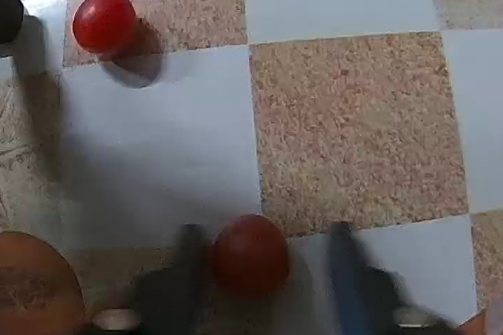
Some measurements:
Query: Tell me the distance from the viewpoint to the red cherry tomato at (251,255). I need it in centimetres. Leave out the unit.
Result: 11.0
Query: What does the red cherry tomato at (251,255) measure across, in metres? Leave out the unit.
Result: 0.022
